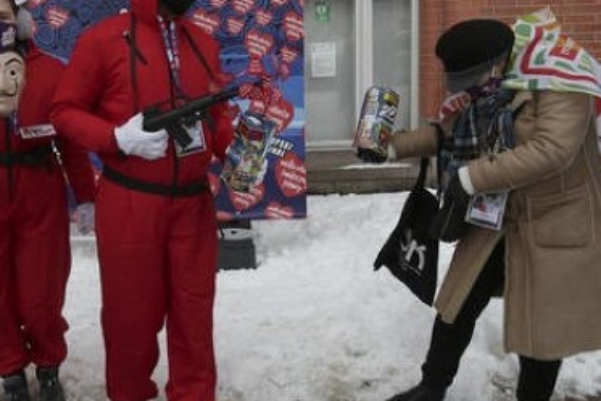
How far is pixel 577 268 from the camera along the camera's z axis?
2.86 m

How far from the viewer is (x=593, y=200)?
289 cm

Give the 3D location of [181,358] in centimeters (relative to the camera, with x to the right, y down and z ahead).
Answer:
(-48, 62, 286)

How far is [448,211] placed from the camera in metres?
2.87

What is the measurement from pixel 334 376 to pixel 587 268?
4.15 ft

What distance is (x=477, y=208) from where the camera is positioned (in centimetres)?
286

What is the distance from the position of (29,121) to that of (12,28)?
0.39 metres

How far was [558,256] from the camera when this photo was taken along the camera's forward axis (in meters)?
2.85

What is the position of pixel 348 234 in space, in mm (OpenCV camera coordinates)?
(344, 246, 5715)

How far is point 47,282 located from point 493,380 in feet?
6.88

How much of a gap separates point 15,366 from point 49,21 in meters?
2.83

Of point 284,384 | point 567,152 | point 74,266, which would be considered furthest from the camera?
point 74,266

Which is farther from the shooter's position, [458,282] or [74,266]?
[74,266]

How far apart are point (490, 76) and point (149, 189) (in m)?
1.35

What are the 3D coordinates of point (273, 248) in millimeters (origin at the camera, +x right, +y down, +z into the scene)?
(-230, 355, 5493)

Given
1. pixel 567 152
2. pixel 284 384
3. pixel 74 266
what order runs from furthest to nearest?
pixel 74 266, pixel 284 384, pixel 567 152

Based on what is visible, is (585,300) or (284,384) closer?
(585,300)

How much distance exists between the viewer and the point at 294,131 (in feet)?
17.2

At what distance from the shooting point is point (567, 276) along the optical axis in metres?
2.85

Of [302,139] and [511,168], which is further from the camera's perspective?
[302,139]

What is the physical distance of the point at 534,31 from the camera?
2.73 m

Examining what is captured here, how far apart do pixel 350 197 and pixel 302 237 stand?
128cm

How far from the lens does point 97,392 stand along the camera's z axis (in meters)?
3.31
